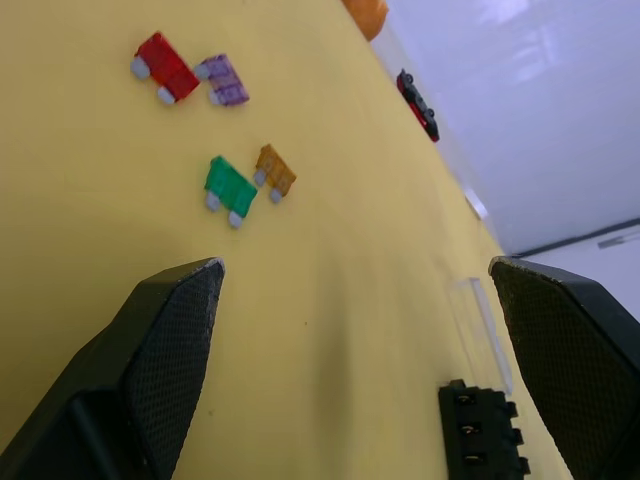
How far do you reckon the surface at (305, 382) is from the surface at (190, 40)?
0.134 metres
what depth is the surface at (580, 461) at
0.067 metres.
Tell me how far into the scene the surface at (191, 58) sits, measured from the camera.
Looks like 0.146 metres.
Need depth of the surface at (305, 382) from the camera.
It's 0.137 metres away.
